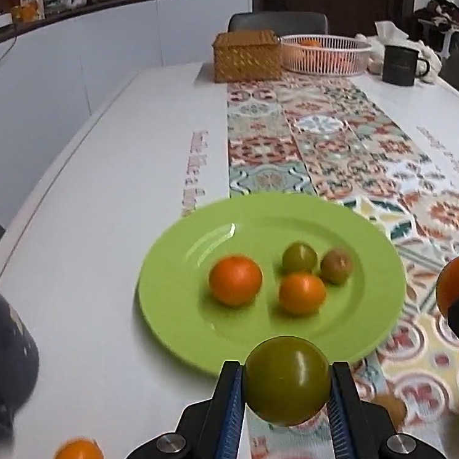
The green fruit and the tabletop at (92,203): which one is nearer to the camera?
=> the green fruit
depth from camera for the green plate
No need to be exact.
=> 11 inches
gripper aperture needed for the green fruit? No need to be exact.
=> 1 inch
